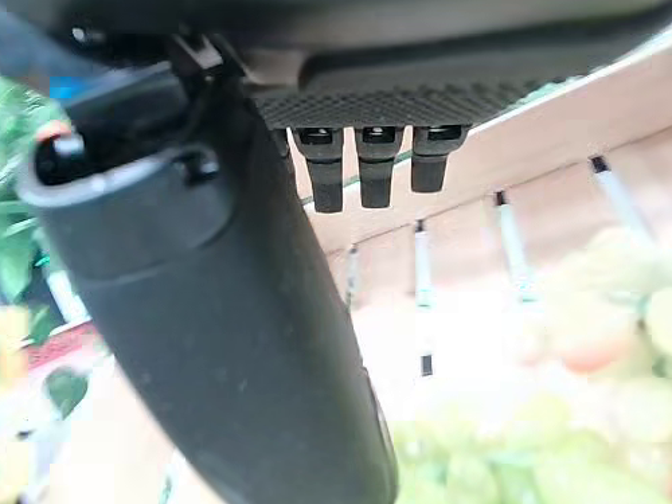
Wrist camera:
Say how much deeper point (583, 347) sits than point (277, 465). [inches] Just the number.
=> 3.3
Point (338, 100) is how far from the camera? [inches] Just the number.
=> 2.6
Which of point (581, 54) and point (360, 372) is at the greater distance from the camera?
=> point (360, 372)
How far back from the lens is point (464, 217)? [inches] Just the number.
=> 10.8
